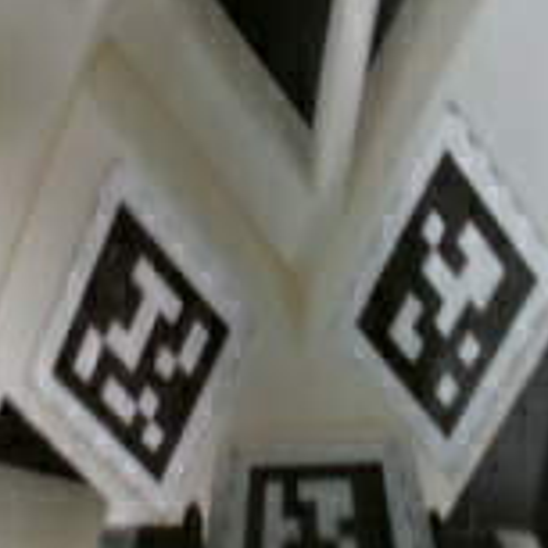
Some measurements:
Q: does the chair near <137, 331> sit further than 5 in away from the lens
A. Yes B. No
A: B. No
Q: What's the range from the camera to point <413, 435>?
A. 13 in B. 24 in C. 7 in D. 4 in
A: D. 4 in
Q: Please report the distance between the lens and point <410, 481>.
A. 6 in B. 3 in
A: B. 3 in
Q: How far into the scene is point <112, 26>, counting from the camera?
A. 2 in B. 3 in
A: B. 3 in
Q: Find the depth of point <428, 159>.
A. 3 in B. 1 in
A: A. 3 in
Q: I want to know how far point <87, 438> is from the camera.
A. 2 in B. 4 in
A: B. 4 in
